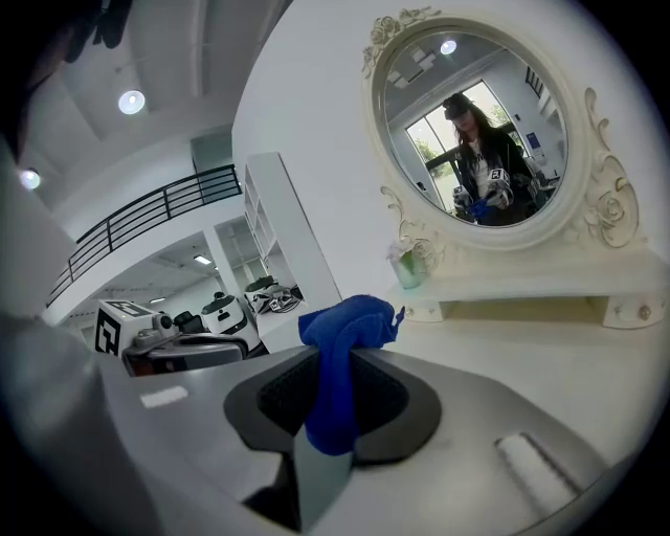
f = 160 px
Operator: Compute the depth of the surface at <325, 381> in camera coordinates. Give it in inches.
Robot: 3.7 inches
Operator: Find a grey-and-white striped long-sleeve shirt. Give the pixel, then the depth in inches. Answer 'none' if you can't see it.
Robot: none
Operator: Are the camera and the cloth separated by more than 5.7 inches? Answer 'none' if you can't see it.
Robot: no
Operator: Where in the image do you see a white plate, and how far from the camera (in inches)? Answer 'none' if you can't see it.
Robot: none
